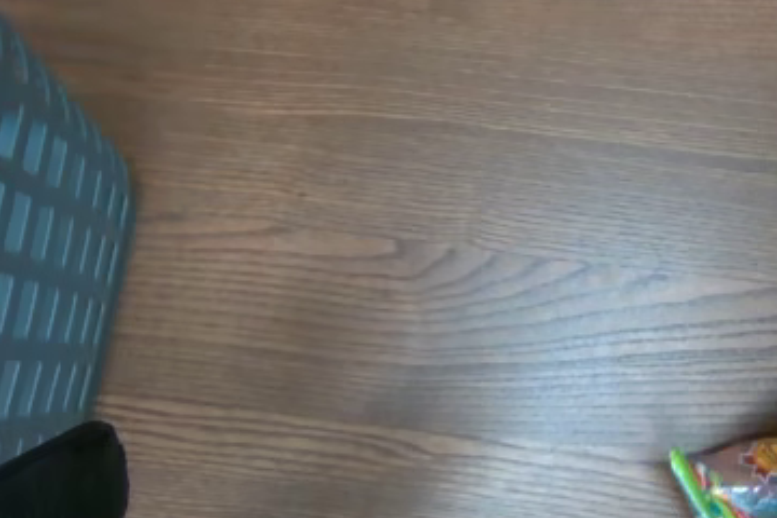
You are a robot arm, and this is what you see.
How far forward until the jaws are level with the green packet near (771, 486) in millimeters? Roughly is fine. Reply in plain English. Roughly 234 millimeters ahead of the tips.
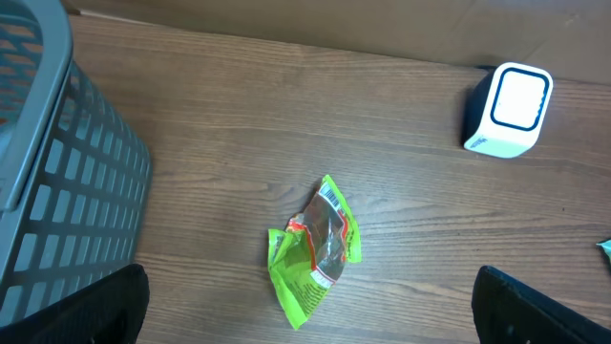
How far forward until the jaws are level with the green packet near (317, 244) in millimeters? Roughly is fine. Reply in plain English. Roughly 253 millimeters ahead of the tips.
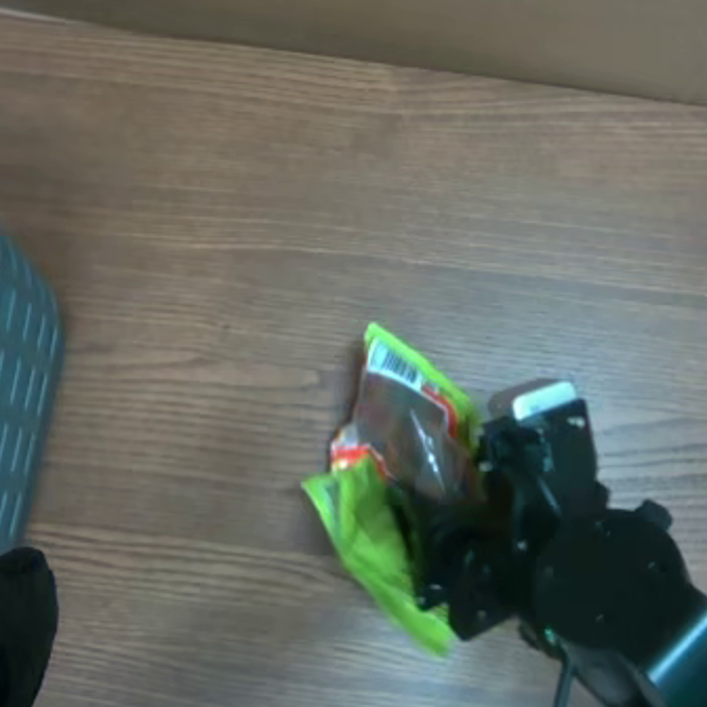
How far forward until the jaws are level with the green packet near (413, 411) in millimeters? Roughly is fine. Reply in plain English. Roughly 305 millimeters ahead of the tips.
